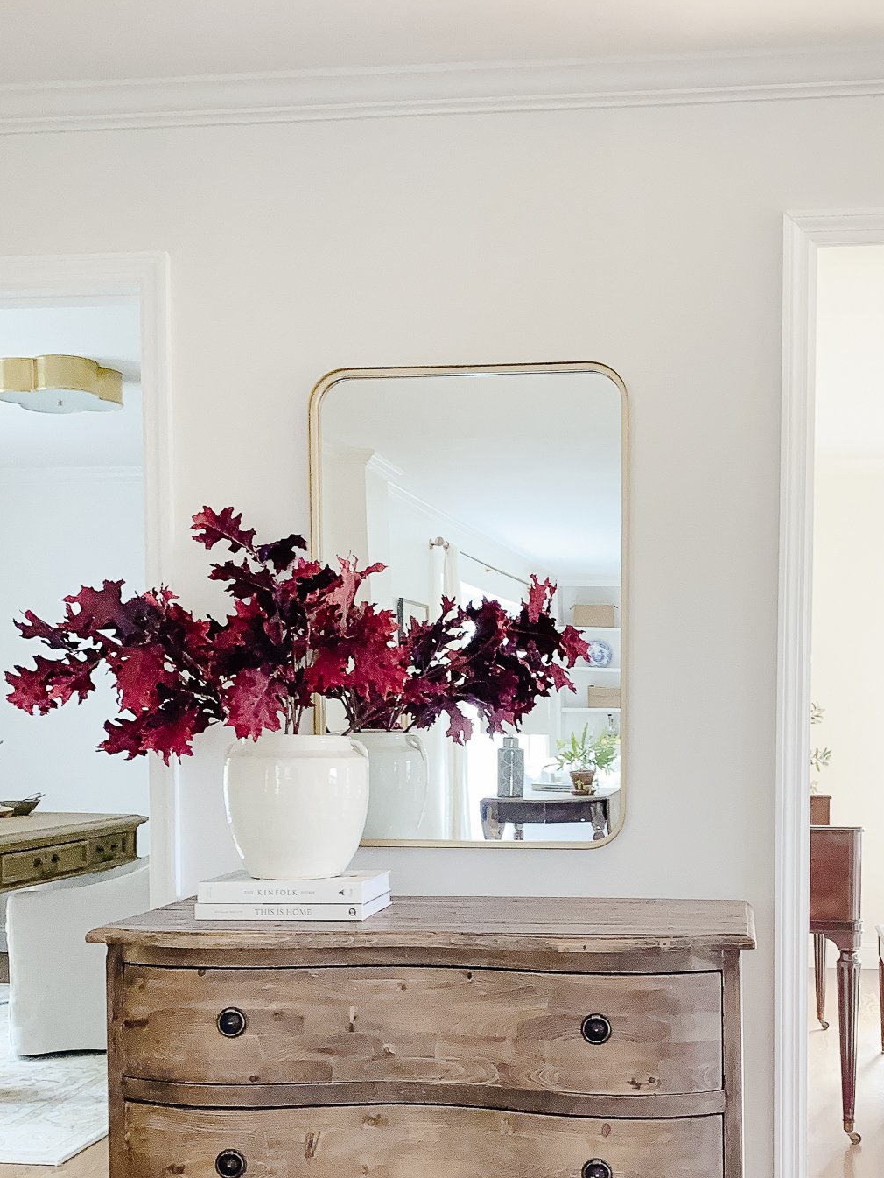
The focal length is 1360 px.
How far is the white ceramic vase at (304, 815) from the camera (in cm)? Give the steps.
Edge pixels: (296, 735), (296, 879)
True span ≈ 25.2 cm
Apparent span = 879 - 735 = 144 px
Depth = focal length × true span / apparent span = 1360 × 25.2 / 144 = 238.0 cm
